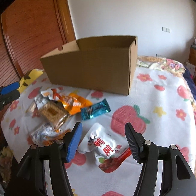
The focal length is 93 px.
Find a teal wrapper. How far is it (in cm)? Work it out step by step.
Pixel: (96, 111)
Endpoints: (81, 116), (108, 104)
Size in the image = √((108 - 81)² + (116 - 104)²) = 30 px
Actual size ≈ 6.5 cm
Depth = focal length × actual size / size in the image = 93 × 6.5 / 30 = 20.1 cm
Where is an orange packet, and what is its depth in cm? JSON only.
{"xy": [75, 104], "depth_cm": 21.1}
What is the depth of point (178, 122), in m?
0.155
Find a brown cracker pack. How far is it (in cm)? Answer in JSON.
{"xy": [53, 113], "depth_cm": 19.6}
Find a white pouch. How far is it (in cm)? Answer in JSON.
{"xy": [106, 148], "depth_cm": 14.0}
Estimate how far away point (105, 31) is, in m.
1.533
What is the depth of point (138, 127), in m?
0.170
